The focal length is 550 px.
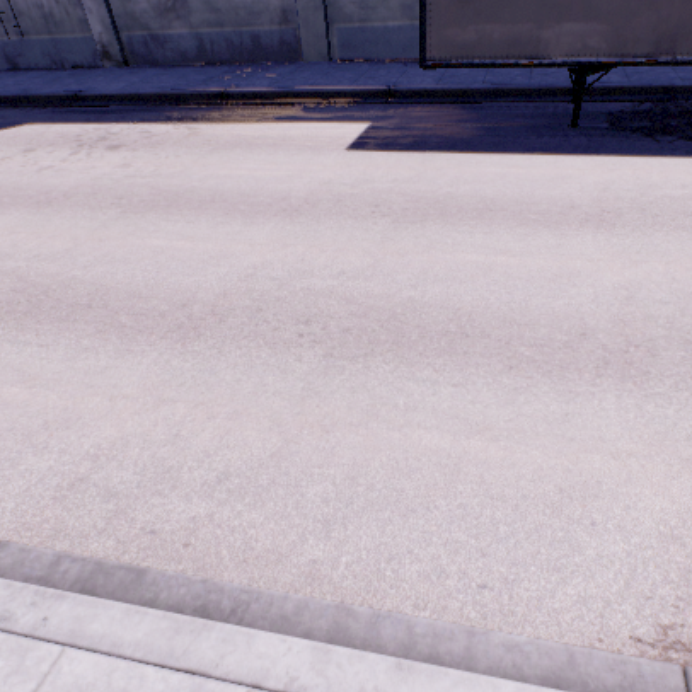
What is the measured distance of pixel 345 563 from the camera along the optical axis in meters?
3.91

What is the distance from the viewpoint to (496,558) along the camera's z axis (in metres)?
3.81

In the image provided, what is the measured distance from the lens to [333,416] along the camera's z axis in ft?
17.4

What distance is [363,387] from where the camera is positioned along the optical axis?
18.5ft

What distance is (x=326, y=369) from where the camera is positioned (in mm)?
5964

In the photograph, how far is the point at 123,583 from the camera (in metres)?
3.88

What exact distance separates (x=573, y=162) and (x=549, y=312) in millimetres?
5611

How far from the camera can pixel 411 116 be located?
14512mm

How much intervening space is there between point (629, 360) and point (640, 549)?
243 centimetres

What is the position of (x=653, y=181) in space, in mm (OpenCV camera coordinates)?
(5385, -2802, 9646)

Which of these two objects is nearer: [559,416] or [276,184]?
[559,416]

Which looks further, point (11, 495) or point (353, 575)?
point (11, 495)

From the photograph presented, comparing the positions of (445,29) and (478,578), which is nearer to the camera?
(478,578)

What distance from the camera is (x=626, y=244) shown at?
778cm

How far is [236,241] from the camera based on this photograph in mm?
9005

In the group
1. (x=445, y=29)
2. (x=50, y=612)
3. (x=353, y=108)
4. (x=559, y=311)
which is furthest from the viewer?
(x=353, y=108)

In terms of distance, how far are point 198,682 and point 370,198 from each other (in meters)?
8.46

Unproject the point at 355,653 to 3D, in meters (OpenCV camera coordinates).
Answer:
(0.06, 1.85, 3.06)

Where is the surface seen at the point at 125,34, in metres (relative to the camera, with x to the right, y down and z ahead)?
(-7.95, -11.10, 22.12)

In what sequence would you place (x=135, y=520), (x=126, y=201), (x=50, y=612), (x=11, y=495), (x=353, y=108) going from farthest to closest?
(x=353, y=108), (x=126, y=201), (x=11, y=495), (x=135, y=520), (x=50, y=612)

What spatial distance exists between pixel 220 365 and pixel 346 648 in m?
3.75

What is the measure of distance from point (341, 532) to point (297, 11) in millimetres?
20032

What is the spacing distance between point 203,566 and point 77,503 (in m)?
1.42
